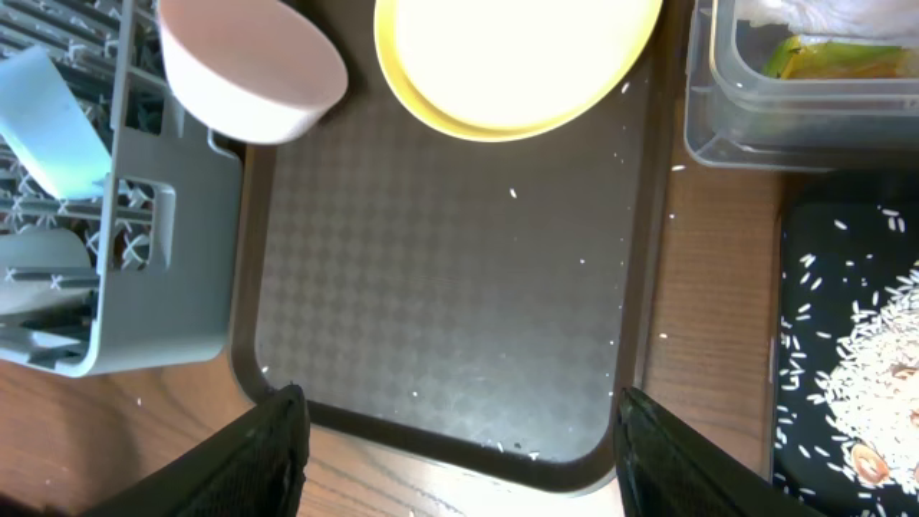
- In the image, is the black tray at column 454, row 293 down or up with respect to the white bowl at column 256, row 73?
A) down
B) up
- A)
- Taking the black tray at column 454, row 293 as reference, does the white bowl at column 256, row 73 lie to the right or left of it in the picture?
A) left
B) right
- A)
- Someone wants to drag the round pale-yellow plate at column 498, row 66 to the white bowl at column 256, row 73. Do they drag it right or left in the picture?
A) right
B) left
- B)
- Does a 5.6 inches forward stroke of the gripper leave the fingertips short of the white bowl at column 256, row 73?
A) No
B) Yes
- B)
